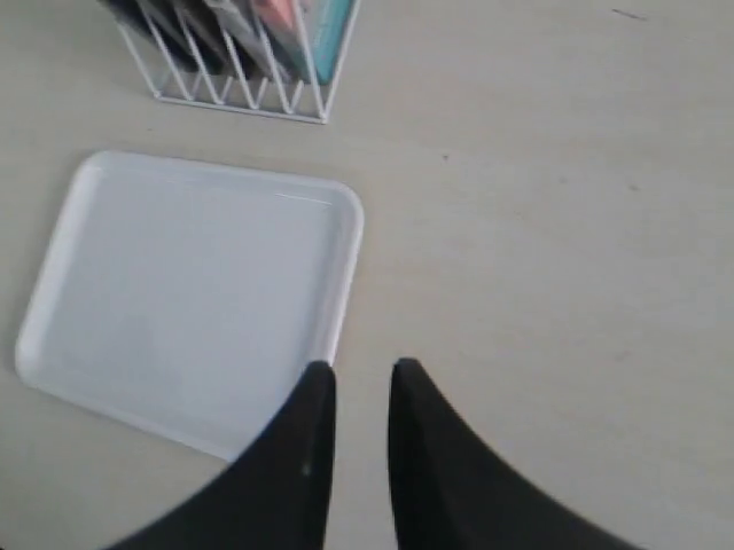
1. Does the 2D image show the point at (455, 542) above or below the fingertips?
below
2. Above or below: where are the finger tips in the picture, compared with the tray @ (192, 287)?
below
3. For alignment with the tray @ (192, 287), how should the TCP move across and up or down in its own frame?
12.2 centimetres left and 9.6 centimetres down
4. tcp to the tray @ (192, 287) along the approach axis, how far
around 27.7 centimetres
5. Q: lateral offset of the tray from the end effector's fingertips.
12.2 centimetres left
